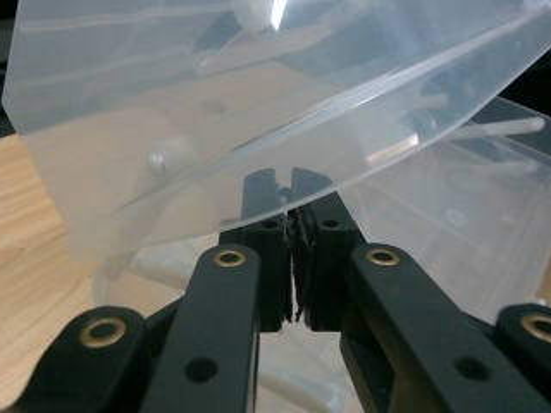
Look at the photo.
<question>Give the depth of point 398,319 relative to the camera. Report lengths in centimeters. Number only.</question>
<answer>6.1</answer>
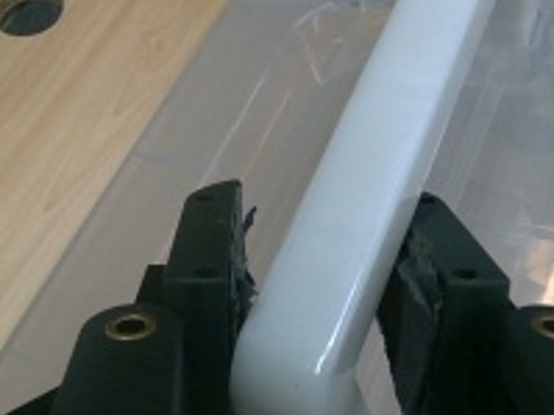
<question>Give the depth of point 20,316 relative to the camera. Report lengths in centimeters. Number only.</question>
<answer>32.9</answer>
